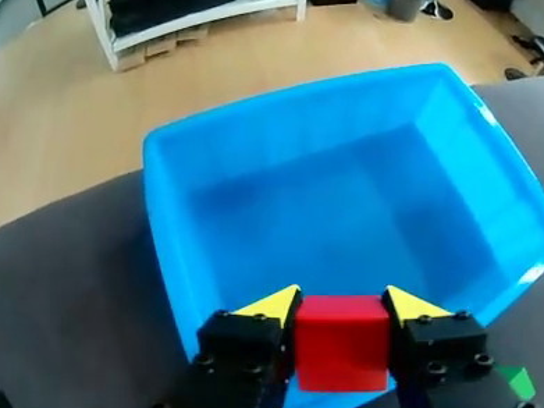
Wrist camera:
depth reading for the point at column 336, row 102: 180 mm.
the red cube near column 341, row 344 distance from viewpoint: 94 mm.
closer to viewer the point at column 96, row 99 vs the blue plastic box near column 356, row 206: The blue plastic box near column 356, row 206.
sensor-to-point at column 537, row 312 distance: 159 mm.
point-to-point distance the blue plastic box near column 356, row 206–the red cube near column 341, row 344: 131 mm.
